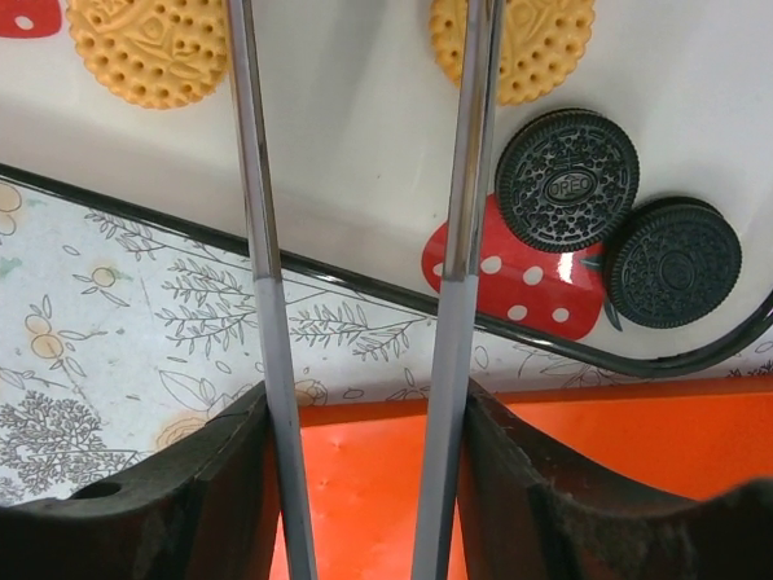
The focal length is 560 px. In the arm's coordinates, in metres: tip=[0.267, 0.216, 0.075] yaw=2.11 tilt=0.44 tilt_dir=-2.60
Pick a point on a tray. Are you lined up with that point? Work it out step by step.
Tray: at (752, 91)
Where the gripper would land: (370, 294)
Error right in the picture ~ 0.127 m
Error up in the picture ~ 0.070 m
Picture right, in the arm's axes = (cos(yaw), sin(yaw)) = (cos(2.11), sin(2.11)) = (-0.513, 0.858)
Picture up, in the arm's axes = (-sin(yaw), cos(yaw)) = (-0.858, -0.513)
Move = error right * picture right + error up * picture up = 0.127 * (-0.513, 0.858) + 0.070 * (-0.858, -0.513) = (-0.125, 0.073) m
New position = tip + move = (0.267, 0.216) + (-0.125, 0.073) = (0.142, 0.289) m
Distance to move = sqrt((-0.125)**2 + 0.073**2) = 0.145 m
Lined up (within 0.02 m)? 0.145 >= 0.02, so no
